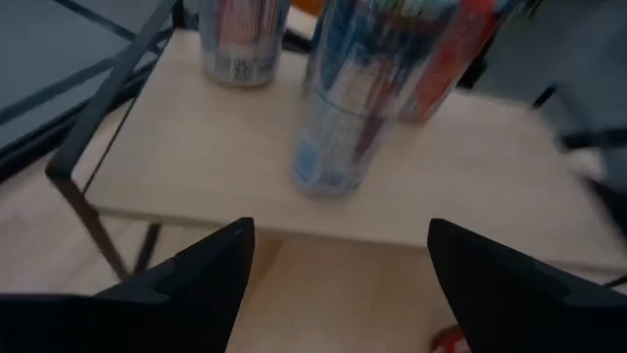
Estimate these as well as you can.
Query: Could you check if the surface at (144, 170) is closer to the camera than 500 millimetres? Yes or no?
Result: Yes.
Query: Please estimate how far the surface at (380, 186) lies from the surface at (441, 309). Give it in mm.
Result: The 3D distance between the surface at (380, 186) and the surface at (441, 309) comes to 198 millimetres.
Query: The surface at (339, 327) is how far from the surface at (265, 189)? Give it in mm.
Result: Between the surface at (265, 189) and the surface at (339, 327), the distance is 180 millimetres.
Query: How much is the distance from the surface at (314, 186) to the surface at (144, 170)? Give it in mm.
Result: The actual distance between the surface at (314, 186) and the surface at (144, 170) is close to 107 millimetres.
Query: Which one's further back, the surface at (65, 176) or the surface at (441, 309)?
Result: Between the surface at (441, 309) and the surface at (65, 176), the one that lies farther from the camera is the surface at (441, 309).
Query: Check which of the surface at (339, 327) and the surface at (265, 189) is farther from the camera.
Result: Given the surface at (339, 327) and the surface at (265, 189), the farther one from the lens is the surface at (339, 327).
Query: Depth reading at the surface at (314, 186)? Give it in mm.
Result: Relative to the camera, the surface at (314, 186) sits at a depth of 206 millimetres.
